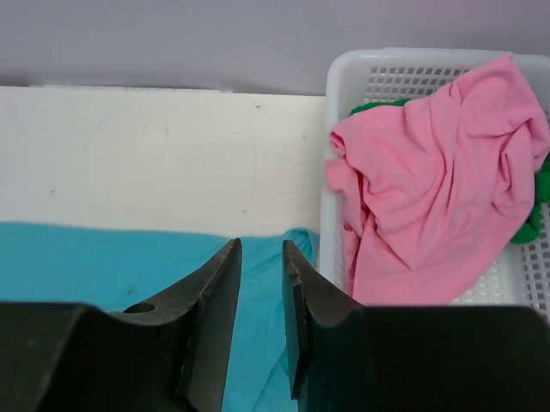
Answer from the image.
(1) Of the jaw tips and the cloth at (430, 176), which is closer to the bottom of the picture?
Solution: the jaw tips
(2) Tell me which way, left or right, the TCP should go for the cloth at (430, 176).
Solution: right
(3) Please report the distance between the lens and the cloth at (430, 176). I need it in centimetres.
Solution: 33.2
